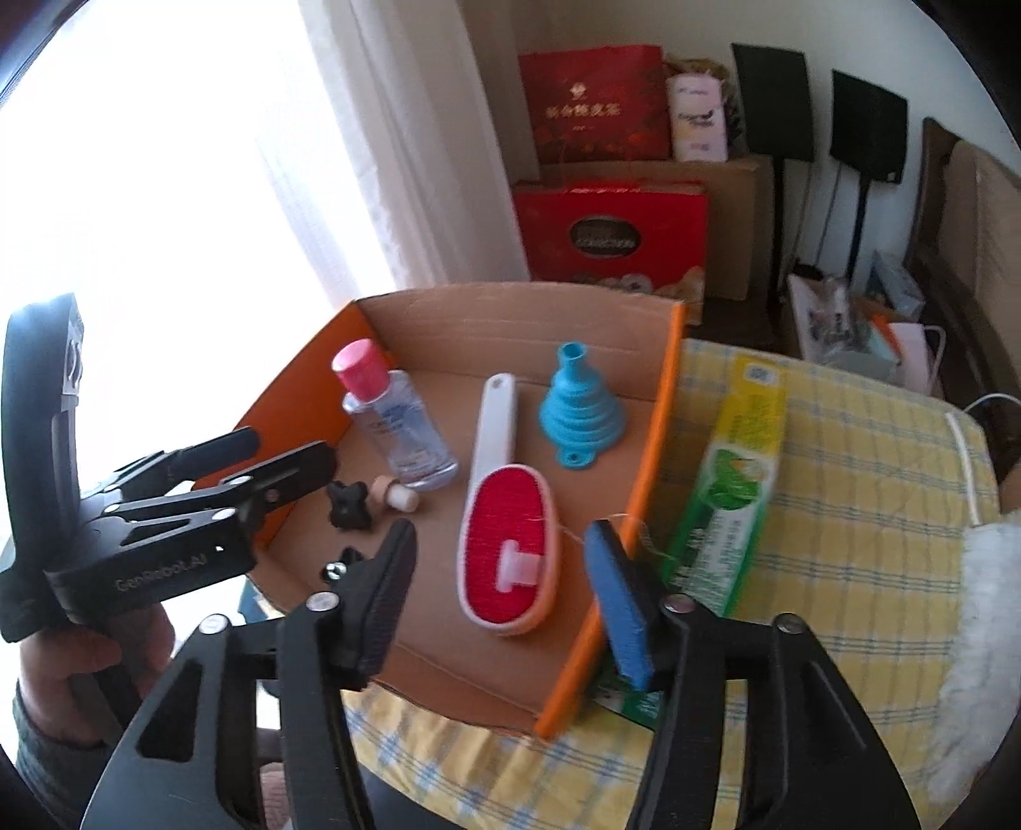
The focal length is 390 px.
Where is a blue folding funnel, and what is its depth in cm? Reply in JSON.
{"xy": [577, 408], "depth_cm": 26.4}
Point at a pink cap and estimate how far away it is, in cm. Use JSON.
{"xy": [363, 370], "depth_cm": 21.3}
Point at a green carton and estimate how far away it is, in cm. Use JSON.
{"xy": [728, 498], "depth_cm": 17.3}
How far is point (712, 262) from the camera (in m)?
0.593
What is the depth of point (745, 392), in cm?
21.2
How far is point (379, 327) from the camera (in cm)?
37.5
